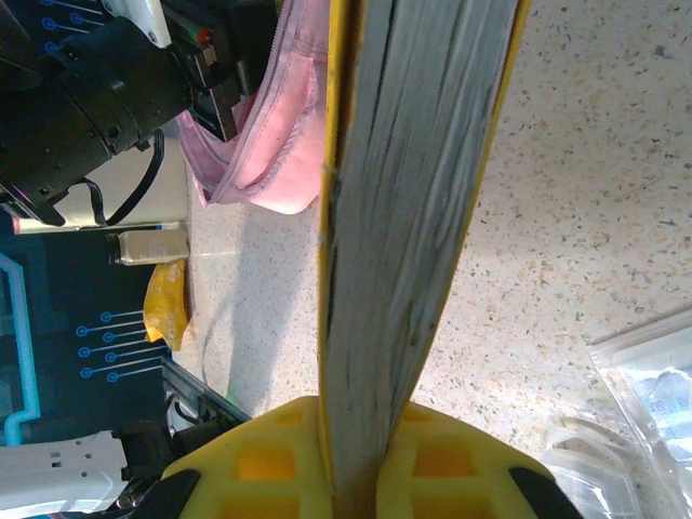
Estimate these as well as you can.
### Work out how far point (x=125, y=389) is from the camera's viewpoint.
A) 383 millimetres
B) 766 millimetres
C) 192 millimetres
B

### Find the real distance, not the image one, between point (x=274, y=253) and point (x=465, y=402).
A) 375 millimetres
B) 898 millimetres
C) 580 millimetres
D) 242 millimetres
D

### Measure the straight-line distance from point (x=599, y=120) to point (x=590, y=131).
5 millimetres

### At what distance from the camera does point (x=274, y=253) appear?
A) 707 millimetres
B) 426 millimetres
B

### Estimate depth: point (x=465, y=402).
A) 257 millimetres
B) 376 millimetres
A

